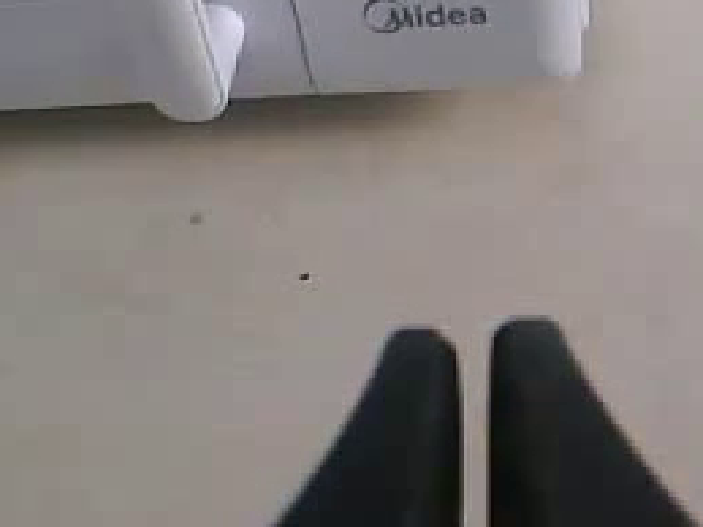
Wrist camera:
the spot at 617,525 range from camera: 0.085 m
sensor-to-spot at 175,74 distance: 0.365 m
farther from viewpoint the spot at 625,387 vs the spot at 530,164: The spot at 530,164
